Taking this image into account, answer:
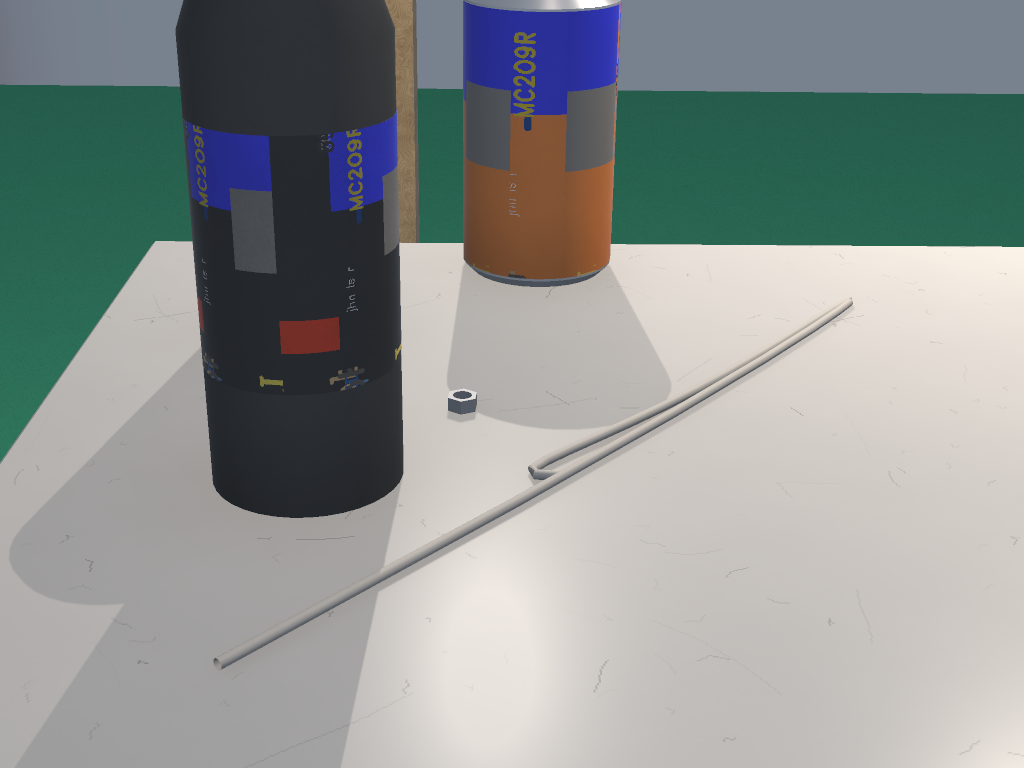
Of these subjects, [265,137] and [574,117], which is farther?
[574,117]

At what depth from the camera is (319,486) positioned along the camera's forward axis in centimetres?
40.9

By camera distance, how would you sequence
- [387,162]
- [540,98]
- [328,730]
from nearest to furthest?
[328,730]
[387,162]
[540,98]

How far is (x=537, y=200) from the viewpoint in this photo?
0.580m

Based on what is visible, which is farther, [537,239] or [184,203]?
[184,203]

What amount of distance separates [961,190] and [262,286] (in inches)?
140.43

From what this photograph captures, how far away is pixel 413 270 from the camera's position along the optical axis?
2.026 ft

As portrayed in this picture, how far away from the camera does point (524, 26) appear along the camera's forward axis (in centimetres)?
55.2

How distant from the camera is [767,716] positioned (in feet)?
1.076

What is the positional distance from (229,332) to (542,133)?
8.55 inches

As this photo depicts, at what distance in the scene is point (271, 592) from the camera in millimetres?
374

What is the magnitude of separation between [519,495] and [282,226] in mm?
109

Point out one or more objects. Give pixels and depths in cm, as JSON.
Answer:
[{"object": "nut", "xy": [462, 401], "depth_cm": 47.8}]

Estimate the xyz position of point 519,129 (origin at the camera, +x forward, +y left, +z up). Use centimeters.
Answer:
(56.9, -0.3, 10.5)

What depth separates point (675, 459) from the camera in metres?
0.450

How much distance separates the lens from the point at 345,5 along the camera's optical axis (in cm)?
36.3

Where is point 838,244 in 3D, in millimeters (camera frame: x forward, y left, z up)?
(3242, -764, 326)

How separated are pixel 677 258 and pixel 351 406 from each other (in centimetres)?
27.3
